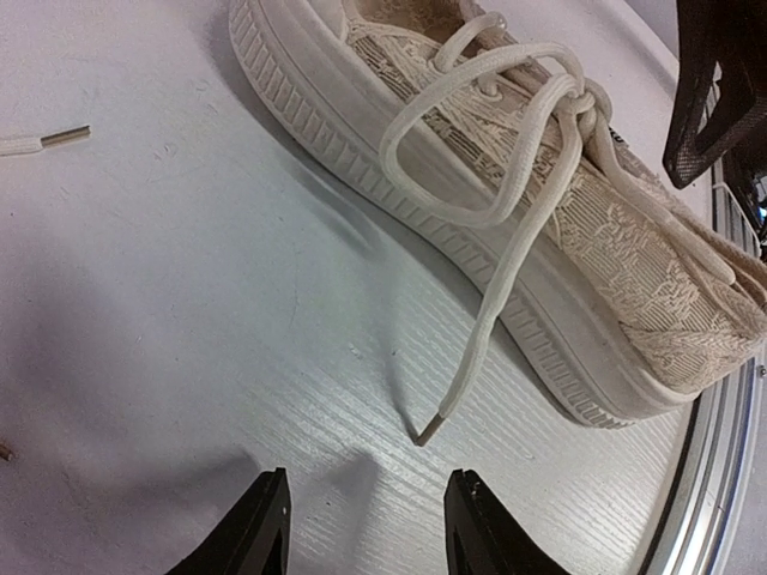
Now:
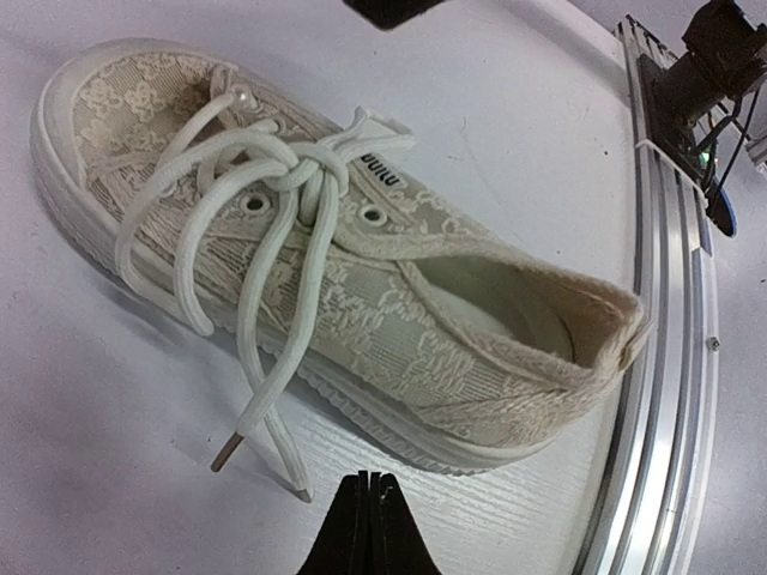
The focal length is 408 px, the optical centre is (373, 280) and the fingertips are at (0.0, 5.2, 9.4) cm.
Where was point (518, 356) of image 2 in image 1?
[728, 295]
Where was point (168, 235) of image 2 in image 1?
[469, 123]
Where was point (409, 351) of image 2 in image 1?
[661, 273]
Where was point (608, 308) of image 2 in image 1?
[756, 287]
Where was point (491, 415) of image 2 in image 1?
[698, 346]
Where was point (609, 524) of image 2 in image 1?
[683, 506]
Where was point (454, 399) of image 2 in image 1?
[679, 325]
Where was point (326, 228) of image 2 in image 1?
[605, 153]
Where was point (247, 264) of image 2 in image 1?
[550, 168]
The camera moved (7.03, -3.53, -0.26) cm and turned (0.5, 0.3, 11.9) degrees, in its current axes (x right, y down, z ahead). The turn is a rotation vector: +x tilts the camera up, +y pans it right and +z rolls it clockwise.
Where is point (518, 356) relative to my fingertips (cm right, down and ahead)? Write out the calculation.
Match in image 1: (728, 295)
Lens distortion: too large to triangulate
Depth ≈ 9.4 cm
Right of the camera ≈ 3.5 cm
Down from the camera ≈ 1.9 cm
Offset = (right, down, depth) - fingertips = (3.5, 1.9, 9.4) - (0.0, 5.2, 9.4) = (3.5, -3.3, 0.0) cm
Would the fingertips close on that exact spot? no
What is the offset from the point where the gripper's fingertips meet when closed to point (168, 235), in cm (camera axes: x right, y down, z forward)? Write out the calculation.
Match in image 1: (469, 123)
Lens distortion: too large to triangulate
Depth ≈ 10.6 cm
Right of the camera ≈ -5.8 cm
Down from the camera ≈ -1.3 cm
Offset = (right, down, depth) - fingertips = (-5.8, -1.3, 10.6) - (0.0, 5.2, 9.4) = (-5.8, -6.5, 1.2) cm
Would the fingertips close on that exact spot? no
